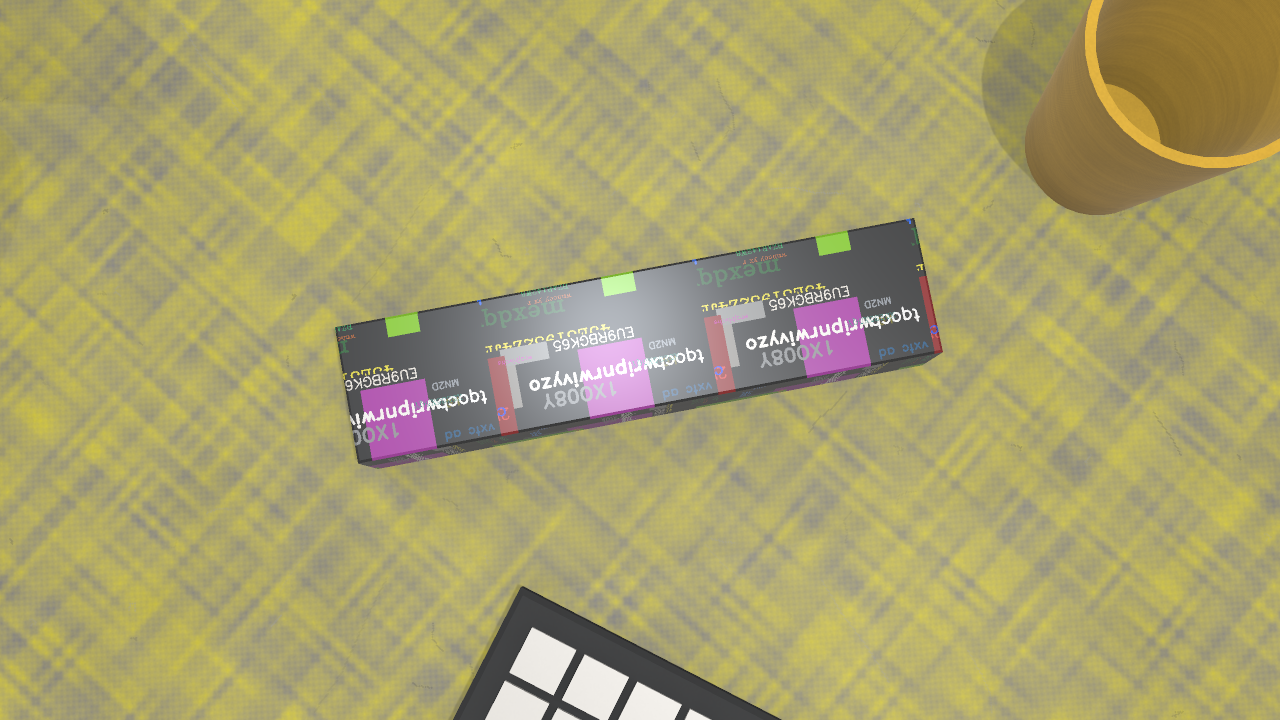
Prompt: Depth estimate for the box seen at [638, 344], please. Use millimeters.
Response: 498

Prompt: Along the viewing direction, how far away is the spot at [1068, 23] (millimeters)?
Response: 549

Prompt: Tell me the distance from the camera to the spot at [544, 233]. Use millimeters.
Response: 541

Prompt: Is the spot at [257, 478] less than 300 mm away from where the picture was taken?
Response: no

